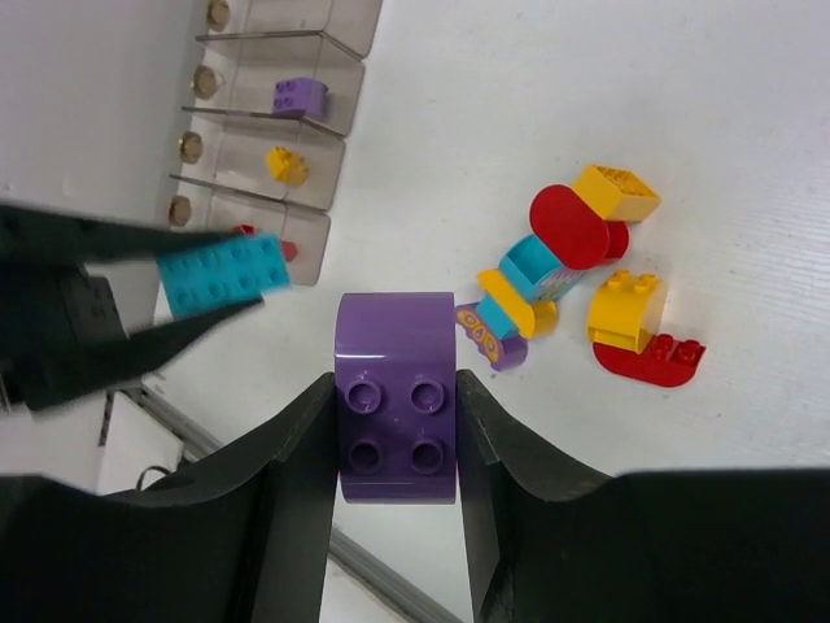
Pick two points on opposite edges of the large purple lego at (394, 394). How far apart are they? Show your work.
Actual span ≈ 5.8 cm
Edges: (394, 293), (396, 501)
Span in pixels = √((396 − 394)² + (501 − 293)²) = 208 px
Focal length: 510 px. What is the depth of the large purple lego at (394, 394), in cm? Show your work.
Distance from the camera = focal length × actual span / span in pixels = 510 × 5.8 / 208 = 14.2 cm
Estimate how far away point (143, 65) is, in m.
0.71
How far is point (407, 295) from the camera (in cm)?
14.8
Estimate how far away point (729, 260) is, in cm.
32.4
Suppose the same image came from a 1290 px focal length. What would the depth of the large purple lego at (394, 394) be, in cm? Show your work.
Distance from the camera = focal length × actual span / span in pixels = 1290 × 5.8 / 208 = 36.0 cm
